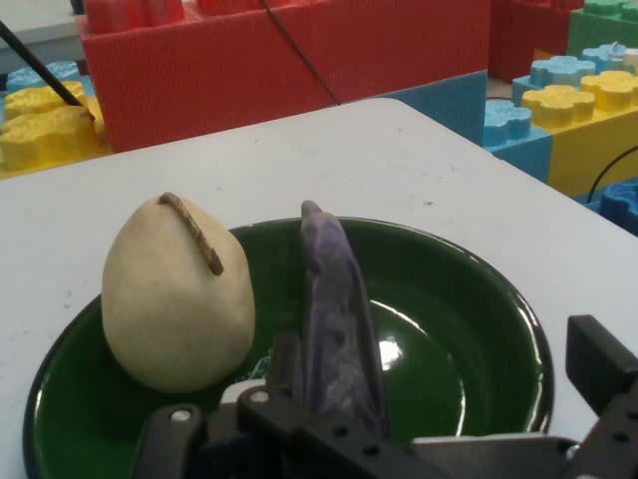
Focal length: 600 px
<question>The green plate at (478, 300) and the surface at (204, 240): which one is nearer to the camera?</question>
<answer>the surface at (204, 240)</answer>
<question>The eggplant at (334, 318) and the surface at (33, 51): which one is nearer to the camera?</question>
<answer>the eggplant at (334, 318)</answer>
<question>The pale yellow pear-shaped toy at (179, 293) and the surface at (260, 107): which one is nearer to the camera?</question>
<answer>the pale yellow pear-shaped toy at (179, 293)</answer>
